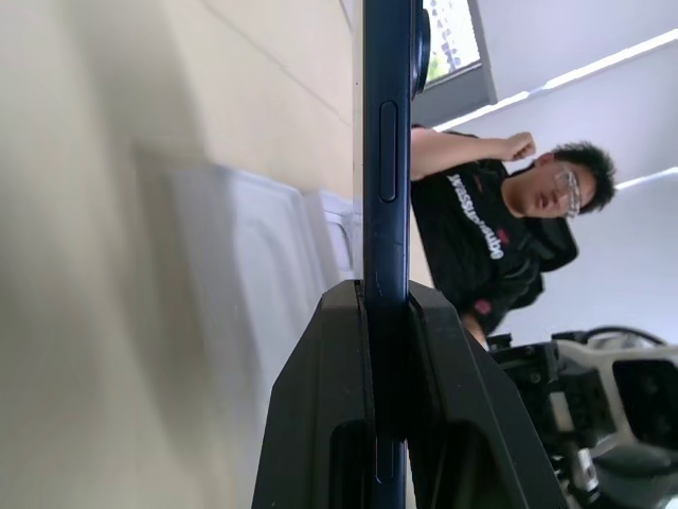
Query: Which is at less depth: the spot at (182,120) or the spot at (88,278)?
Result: When the spot at (182,120) and the spot at (88,278) are compared by distance to the camera, the closer is the spot at (88,278).
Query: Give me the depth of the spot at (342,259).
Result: The estimated depth of the spot at (342,259) from the camera is 344 mm.
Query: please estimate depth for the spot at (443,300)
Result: The spot at (443,300) appears at a camera distance of 83 mm.
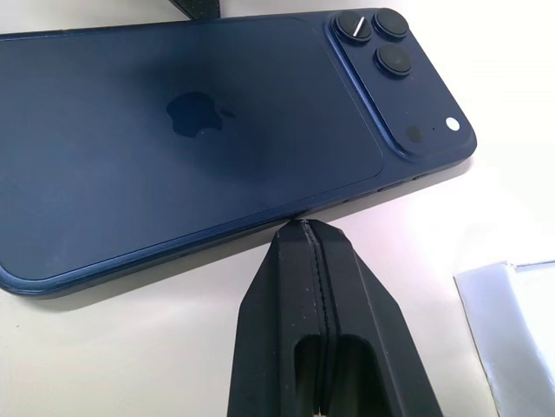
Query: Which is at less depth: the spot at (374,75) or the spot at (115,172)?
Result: When the spot at (374,75) and the spot at (115,172) are compared by distance to the camera, the closer is the spot at (115,172).
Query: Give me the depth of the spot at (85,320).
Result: The estimated depth of the spot at (85,320) from the camera is 88 mm.
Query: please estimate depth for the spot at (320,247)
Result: The spot at (320,247) appears at a camera distance of 77 mm.
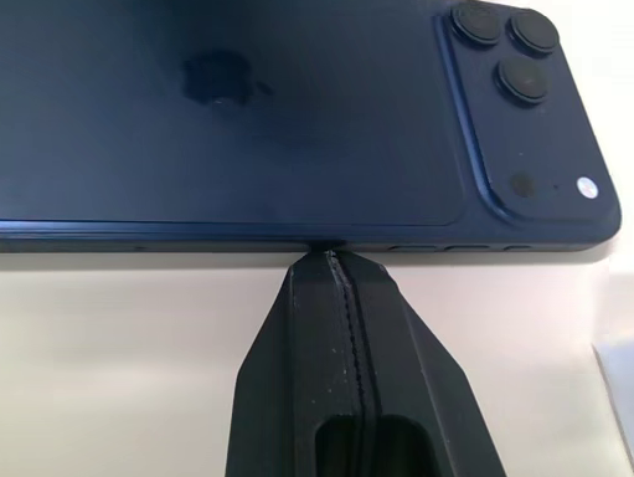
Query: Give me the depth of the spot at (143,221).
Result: The estimated depth of the spot at (143,221) from the camera is 88 mm.
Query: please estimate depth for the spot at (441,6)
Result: The spot at (441,6) appears at a camera distance of 133 mm.
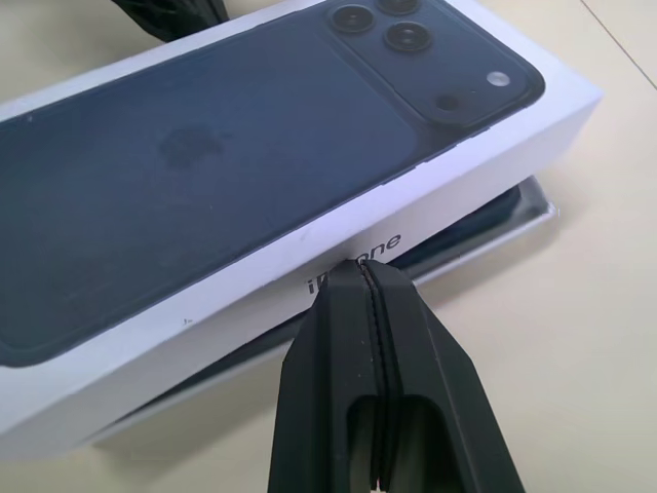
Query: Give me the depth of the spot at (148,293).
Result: The estimated depth of the spot at (148,293) from the camera is 83 mm.
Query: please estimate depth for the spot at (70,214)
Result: The spot at (70,214) appears at a camera distance of 93 mm.
